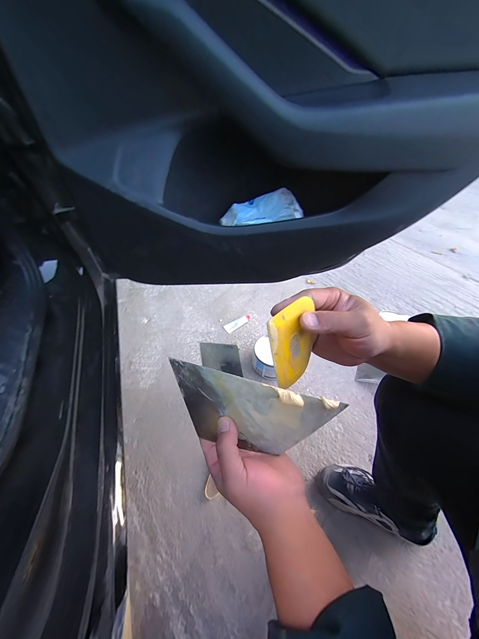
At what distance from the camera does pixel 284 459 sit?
28.2cm

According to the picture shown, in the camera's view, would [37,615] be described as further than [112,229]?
No

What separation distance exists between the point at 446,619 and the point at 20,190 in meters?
1.293

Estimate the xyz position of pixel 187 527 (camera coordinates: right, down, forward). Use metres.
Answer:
(-0.132, 0.524, 0.600)

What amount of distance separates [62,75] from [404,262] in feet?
5.564

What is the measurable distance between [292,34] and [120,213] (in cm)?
34.7

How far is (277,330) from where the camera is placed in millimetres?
229

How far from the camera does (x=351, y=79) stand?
33.5cm

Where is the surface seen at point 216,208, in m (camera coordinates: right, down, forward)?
(-0.044, -0.216, 0.462)

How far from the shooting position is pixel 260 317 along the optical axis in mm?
1094

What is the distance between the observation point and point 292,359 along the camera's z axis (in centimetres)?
25.8

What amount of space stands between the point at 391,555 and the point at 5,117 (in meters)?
1.240

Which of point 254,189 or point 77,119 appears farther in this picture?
point 254,189

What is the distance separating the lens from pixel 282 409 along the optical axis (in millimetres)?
247

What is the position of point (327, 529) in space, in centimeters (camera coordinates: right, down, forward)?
(22.1, 52.8, 60.0)

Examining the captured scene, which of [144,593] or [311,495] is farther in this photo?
[311,495]

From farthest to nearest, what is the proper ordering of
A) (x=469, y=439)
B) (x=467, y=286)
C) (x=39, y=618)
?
1. (x=467, y=286)
2. (x=469, y=439)
3. (x=39, y=618)

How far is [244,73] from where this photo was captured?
0.889 feet

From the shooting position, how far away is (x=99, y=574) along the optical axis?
0.293 m

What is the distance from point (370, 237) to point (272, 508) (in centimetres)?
44.4

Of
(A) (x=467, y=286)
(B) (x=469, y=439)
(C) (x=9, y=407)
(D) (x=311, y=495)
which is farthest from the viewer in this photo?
(A) (x=467, y=286)

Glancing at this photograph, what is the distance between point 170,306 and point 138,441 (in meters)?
0.586

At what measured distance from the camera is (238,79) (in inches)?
10.82
